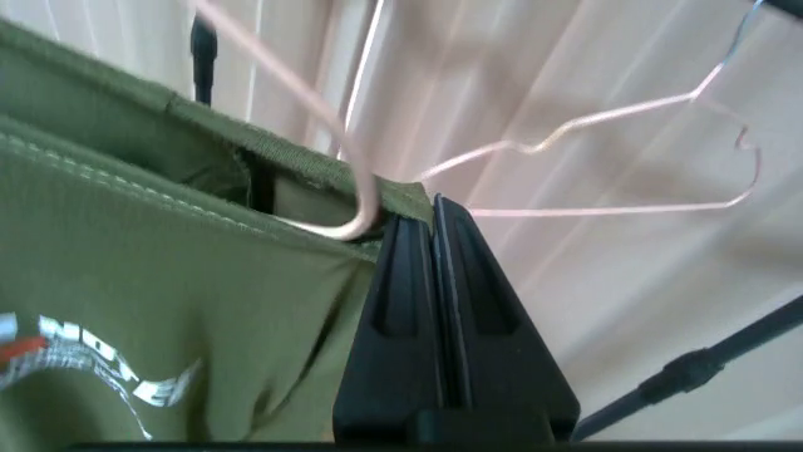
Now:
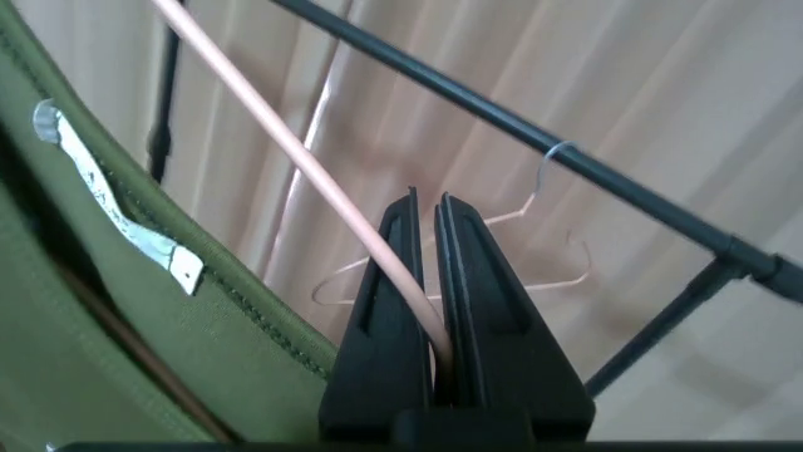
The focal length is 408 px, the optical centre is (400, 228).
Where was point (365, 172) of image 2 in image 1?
[439, 74]
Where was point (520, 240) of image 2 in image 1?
[629, 150]
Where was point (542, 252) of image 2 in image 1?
[660, 166]
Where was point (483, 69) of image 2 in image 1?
out of view
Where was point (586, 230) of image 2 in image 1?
[727, 135]
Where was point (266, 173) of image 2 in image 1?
[321, 84]
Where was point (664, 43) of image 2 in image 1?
out of view
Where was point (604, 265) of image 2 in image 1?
[744, 180]
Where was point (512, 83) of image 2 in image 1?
out of view
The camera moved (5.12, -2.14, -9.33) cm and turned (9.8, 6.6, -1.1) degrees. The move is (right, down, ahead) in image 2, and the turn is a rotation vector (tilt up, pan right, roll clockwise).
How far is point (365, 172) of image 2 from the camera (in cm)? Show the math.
Same point in image 1: (439, 74)
Lens distortion: small
Corrected for the turn = (439, 74) rotated by (-9.8, -6.6, 1.1) degrees = (393, 150)
Parallax in x = 393 − 365 = 28 px
Pixels from centre = 393 − 400 = -7 px
Depth = (focal length × move right − pixels from centre × move ahead) / parallax = (408 × 5.12 − (-7) × (-9.33)) / 28 = (2088.96 − 65.31) / 28 = 2023.65 / 28 = 72.3 cm
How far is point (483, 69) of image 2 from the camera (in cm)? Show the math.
Same point in image 1: out of view, so can't triangulate
Estimated depth ≈ 57.4 cm
